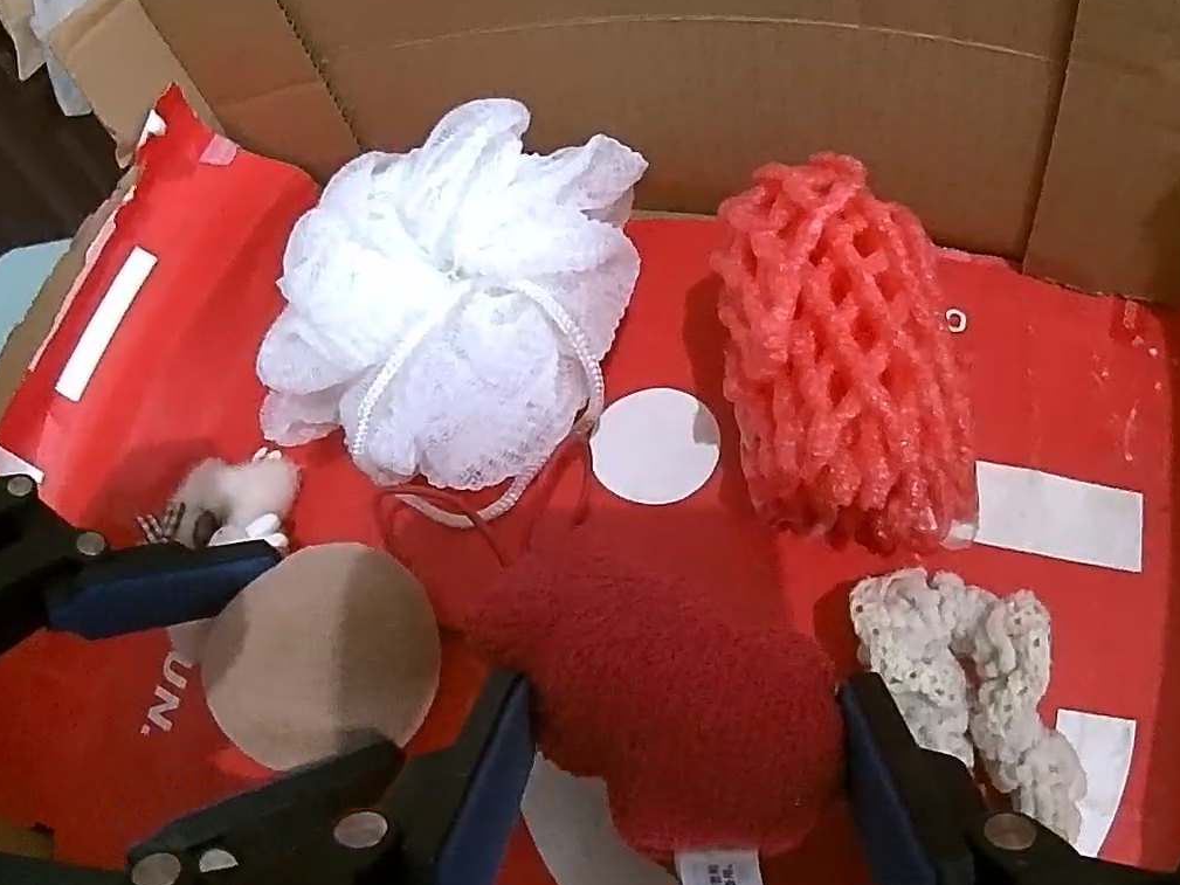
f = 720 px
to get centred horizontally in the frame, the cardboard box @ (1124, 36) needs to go left.
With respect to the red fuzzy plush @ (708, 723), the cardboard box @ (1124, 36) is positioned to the right in the frame.
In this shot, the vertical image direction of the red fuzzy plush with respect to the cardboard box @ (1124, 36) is down.
